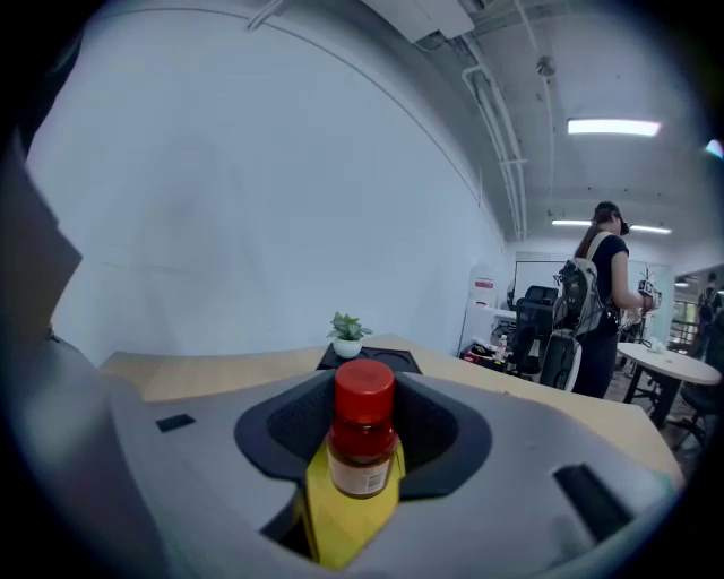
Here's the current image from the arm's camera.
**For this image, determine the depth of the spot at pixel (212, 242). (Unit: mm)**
376 mm

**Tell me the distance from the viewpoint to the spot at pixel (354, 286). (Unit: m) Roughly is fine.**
0.71 m

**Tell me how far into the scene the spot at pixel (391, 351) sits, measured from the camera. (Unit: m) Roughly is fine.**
0.41 m

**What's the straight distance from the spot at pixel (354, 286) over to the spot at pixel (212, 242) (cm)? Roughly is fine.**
53 cm

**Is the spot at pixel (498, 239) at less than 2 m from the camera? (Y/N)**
N

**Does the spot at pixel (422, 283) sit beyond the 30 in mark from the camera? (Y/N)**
Y

